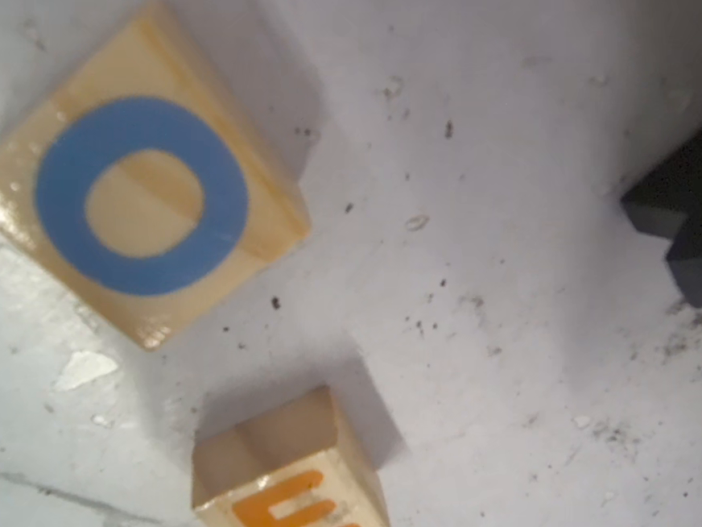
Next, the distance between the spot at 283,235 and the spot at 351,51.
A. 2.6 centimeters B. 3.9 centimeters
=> A
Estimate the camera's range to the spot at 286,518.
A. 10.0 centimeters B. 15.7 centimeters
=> A
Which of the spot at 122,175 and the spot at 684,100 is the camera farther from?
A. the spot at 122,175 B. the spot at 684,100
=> B
